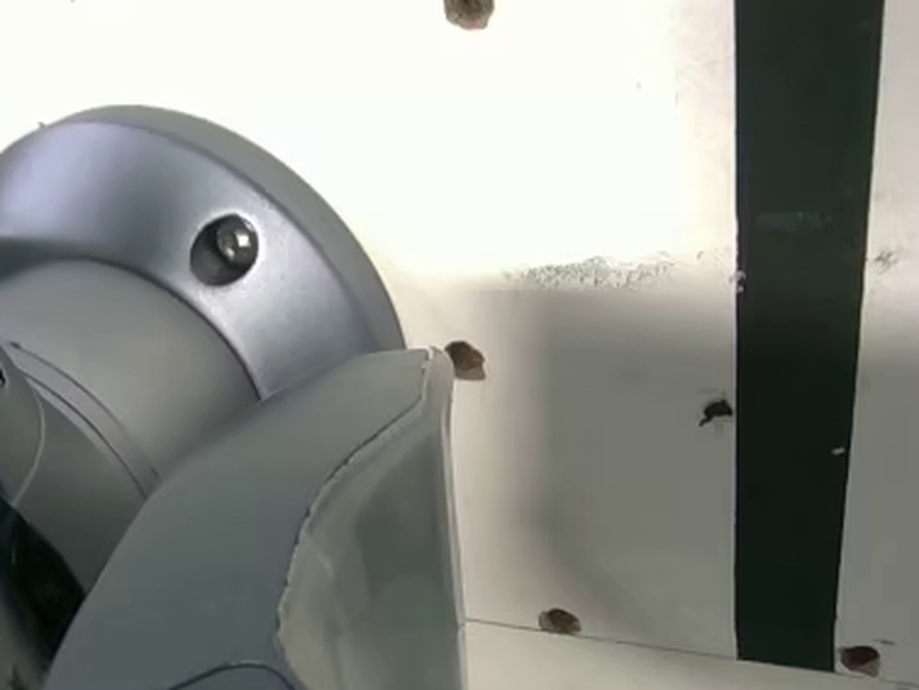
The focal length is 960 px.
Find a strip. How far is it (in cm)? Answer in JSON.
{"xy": [803, 274], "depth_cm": 15.6}
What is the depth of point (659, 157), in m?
0.15
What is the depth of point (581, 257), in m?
0.17
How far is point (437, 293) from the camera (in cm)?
18.3
